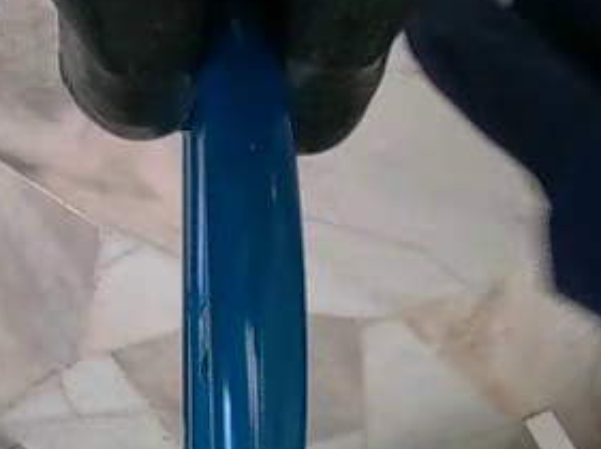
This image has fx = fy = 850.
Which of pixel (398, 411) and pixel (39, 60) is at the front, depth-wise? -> Pixel (39, 60)
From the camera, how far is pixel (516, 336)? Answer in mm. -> 1118 mm
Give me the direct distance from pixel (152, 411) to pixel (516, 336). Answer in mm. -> 464 mm
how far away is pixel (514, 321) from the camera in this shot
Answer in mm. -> 1102 mm
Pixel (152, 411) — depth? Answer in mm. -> 1042 mm
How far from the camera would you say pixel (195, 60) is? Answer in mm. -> 80 mm
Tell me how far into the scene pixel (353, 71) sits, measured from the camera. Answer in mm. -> 84 mm
